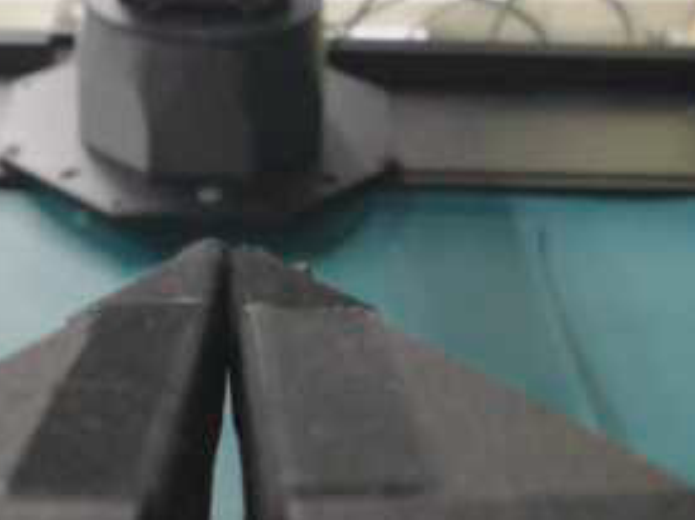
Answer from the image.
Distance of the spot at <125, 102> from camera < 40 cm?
nope

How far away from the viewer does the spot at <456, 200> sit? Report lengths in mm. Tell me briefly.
From the viewpoint of this photo, the spot at <456, 200> is 814 mm away.

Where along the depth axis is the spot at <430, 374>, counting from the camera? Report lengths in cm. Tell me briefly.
From where the picture was taken, the spot at <430, 374> is about 11.2 cm away.

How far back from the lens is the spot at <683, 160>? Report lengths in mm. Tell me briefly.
From where the picture was taken, the spot at <683, 160> is about 868 mm away.

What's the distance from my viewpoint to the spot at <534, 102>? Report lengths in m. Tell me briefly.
The spot at <534, 102> has a depth from the camera of 0.919 m.

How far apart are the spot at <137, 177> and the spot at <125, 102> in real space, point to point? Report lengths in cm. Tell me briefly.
Straight-line distance, the spot at <137, 177> to the spot at <125, 102>: 4.1 cm.

